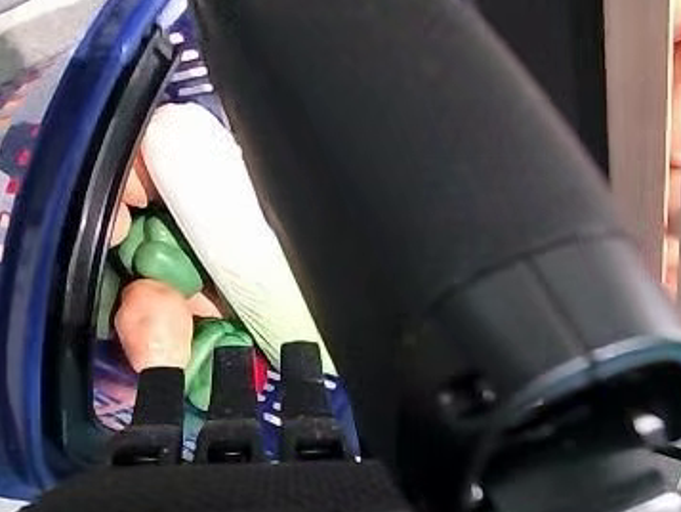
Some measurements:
Q1. Work out how far pixel (23, 417) is from the camera's viewpoint. Use cm. A rough figure will do. Use a full sentence.
A1. Seen from the camera, pixel (23, 417) lies at a depth of 18 cm.

Q2. Which has the lower depth value, pixel (121, 102) or pixel (550, 60)? Use a full sentence.
A2. Of pixel (121, 102) and pixel (550, 60), the shallower in depth is pixel (121, 102).

Q3. depth from camera for the basket located at (65, 237)
Use cm. A rough figure will do. Use a full sentence.
A3. The basket located at (65, 237) is at a depth of 19 cm.

Q4. From where the camera sits, does pixel (309, 130) lie nearer than pixel (82, 67)?
A4. Yes

Q5. Less than 44 cm between the lens and pixel (115, 69)?
A5. Yes

